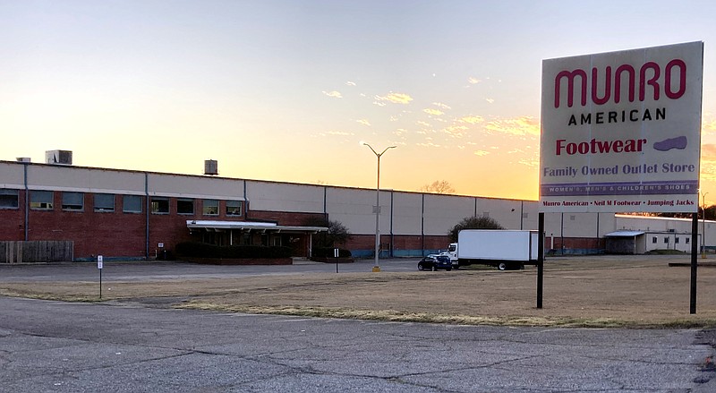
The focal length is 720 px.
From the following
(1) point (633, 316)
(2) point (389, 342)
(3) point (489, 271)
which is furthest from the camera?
(3) point (489, 271)

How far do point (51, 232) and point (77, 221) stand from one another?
2.41 m

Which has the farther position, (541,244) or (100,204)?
(100,204)

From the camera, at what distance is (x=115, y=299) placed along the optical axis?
987 inches

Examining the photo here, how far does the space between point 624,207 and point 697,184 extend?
1.87 meters

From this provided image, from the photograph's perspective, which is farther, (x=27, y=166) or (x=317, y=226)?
(x=317, y=226)

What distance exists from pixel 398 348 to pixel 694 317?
788 cm

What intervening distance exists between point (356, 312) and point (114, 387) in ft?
32.8

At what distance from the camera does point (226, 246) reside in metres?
64.6

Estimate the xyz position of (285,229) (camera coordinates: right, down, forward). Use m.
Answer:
(-7.46, 3.43, 75.00)

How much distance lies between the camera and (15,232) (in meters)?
57.3

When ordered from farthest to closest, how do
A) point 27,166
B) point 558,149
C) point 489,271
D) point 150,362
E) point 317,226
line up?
point 317,226 → point 27,166 → point 489,271 → point 558,149 → point 150,362

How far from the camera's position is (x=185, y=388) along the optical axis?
29.3ft

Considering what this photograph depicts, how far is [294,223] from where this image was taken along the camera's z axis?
7988 centimetres

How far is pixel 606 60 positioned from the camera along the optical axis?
62.5 feet

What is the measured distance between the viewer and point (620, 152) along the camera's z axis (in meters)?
19.3

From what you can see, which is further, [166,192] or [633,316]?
[166,192]

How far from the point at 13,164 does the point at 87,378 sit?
53838 mm

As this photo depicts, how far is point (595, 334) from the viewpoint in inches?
526

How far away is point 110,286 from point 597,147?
22323 mm

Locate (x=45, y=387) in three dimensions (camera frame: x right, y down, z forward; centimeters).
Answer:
(-387, 236, 896)

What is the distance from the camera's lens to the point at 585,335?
1330 cm

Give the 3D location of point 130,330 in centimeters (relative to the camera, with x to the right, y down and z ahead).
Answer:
(-474, 279, 1508)
